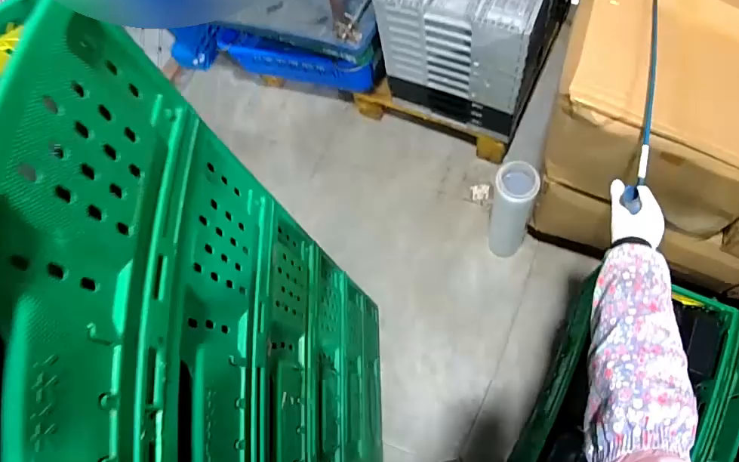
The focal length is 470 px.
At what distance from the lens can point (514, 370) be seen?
53.38 inches

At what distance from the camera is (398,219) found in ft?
5.193

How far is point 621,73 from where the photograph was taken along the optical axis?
68.5 centimetres

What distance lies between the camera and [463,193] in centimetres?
155.9

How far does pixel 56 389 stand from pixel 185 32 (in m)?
2.091

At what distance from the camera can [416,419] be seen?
1.315m

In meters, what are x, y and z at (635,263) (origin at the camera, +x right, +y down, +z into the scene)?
(0.318, 0.042, 0.490)

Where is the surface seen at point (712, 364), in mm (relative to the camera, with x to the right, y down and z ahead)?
(873, 352, 912)

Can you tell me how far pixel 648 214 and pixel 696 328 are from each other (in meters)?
0.677

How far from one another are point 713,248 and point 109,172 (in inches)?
47.31

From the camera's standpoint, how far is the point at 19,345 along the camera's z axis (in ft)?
0.692

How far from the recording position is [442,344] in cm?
140.2

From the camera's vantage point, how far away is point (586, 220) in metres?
0.966

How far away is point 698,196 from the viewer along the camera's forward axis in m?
0.781

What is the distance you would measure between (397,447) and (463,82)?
107.8 cm

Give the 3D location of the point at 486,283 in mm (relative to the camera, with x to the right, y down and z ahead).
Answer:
(377, 170, 1466)
